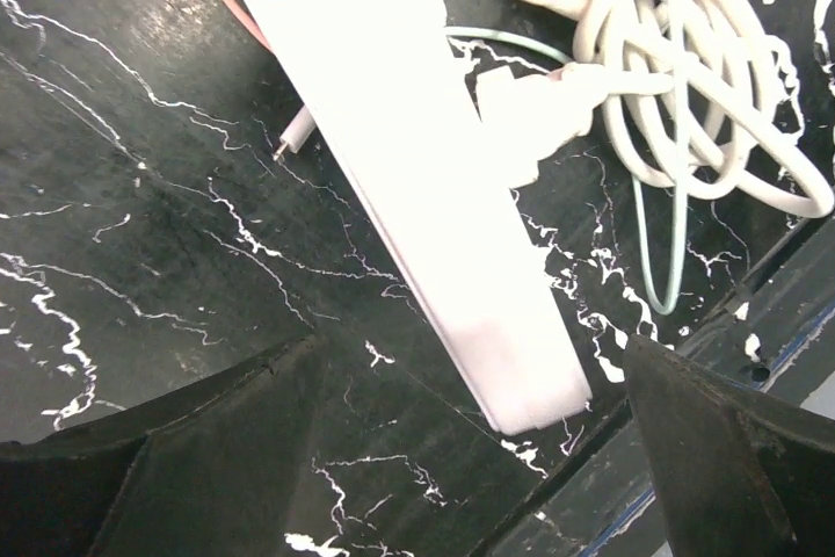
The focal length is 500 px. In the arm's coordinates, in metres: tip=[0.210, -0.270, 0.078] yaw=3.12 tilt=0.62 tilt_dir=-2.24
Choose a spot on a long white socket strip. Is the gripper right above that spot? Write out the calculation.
Long white socket strip: at (362, 51)
Going straight down, the gripper lands at: (473, 342)
Error right in the image: about -0.031 m
Error up in the image: about 0.077 m
Image right, in the arm's axes = (cos(yaw), sin(yaw)) = (cos(3.12), sin(3.12)) = (-1.000, 0.022)
Image up, in the arm's axes = (-sin(yaw), cos(yaw)) = (-0.022, -1.000)
Move = error right * image right + error up * image up = -0.031 * (-1.000, 0.022) + 0.077 * (-0.022, -1.000) = (0.029, -0.078) m
Target = tip + move = (0.210, -0.270) + (0.029, -0.078) = (0.239, -0.348) m
Length of the move = sqrt(0.029^2 + (-0.078)^2) = 0.083 m
Lined up (within 0.02 m)? 0.083 >= 0.02, so no
